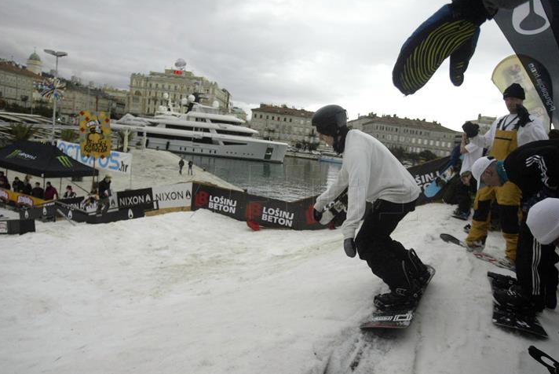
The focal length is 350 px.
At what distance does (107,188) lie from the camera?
14.2m

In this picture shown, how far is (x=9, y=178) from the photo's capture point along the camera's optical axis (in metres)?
21.9

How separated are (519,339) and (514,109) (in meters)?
2.99

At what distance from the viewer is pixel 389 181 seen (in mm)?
3280

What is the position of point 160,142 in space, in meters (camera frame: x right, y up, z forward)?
(-18.38, 6.83, 54.38)

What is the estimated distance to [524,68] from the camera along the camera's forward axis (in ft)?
15.5

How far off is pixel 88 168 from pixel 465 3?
55.4 feet

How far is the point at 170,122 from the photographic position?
54.6 m

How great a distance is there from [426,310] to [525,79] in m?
4.12

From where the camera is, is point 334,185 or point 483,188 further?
point 483,188

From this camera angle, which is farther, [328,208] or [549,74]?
[549,74]

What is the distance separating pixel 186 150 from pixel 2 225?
47.4 meters

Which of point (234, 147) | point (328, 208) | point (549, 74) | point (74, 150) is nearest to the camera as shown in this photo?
point (328, 208)

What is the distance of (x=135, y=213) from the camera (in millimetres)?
11835

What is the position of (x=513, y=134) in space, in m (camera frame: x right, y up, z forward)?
(2.93, 0.65, 4.34)

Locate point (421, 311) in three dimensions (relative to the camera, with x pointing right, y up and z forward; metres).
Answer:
(1.27, -1.12, 3.10)

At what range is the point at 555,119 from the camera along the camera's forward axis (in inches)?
192

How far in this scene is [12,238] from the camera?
7006mm

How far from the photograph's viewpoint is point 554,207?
1.99 metres

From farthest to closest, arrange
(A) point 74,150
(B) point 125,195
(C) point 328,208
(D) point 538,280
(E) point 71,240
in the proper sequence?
(A) point 74,150 > (B) point 125,195 > (E) point 71,240 > (C) point 328,208 > (D) point 538,280

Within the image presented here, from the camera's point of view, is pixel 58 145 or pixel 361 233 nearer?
pixel 361 233

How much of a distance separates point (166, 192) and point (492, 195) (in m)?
10.2

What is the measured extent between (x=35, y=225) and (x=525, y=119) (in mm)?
10312
